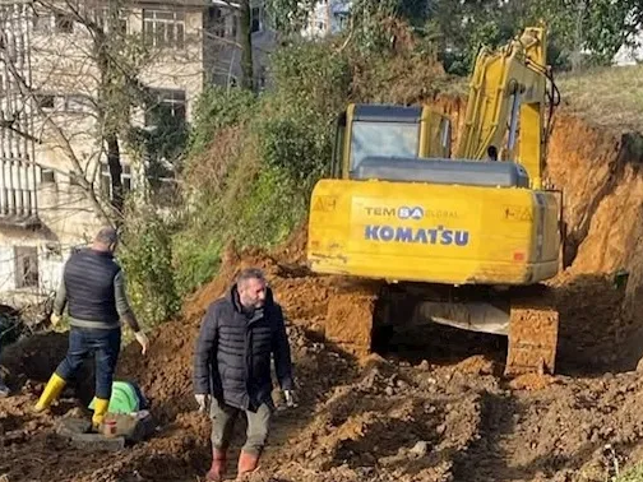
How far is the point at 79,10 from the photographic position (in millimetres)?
18074

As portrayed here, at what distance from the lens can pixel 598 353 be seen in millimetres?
11153

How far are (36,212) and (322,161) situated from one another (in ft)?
35.1

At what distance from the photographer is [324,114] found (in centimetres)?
2040

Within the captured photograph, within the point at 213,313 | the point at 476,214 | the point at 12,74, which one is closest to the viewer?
the point at 213,313

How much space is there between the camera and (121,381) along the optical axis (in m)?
8.42

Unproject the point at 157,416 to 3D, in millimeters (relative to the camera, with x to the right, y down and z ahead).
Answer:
(-1360, 1455, 8501)

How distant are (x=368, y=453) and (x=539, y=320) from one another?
2.95 meters

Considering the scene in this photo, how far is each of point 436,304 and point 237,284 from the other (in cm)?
411

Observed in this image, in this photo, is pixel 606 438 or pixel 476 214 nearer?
pixel 606 438

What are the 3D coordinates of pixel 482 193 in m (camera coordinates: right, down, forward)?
(1.40, -0.41, 8.93)

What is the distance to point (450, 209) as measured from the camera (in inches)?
351

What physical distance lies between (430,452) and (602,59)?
23.0 m

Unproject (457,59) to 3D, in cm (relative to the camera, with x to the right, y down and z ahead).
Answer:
(334, -447, 2533)

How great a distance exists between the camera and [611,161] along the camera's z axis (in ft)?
53.9

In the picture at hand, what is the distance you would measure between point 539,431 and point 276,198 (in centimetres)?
1108

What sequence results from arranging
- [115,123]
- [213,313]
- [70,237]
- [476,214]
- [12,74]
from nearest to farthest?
[213,313] → [476,214] → [12,74] → [115,123] → [70,237]

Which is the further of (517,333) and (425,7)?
(425,7)

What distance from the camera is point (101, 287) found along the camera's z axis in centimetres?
741

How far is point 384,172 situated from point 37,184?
60.2 feet

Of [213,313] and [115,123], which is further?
[115,123]

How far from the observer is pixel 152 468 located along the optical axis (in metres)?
7.09

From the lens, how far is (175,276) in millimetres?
14818
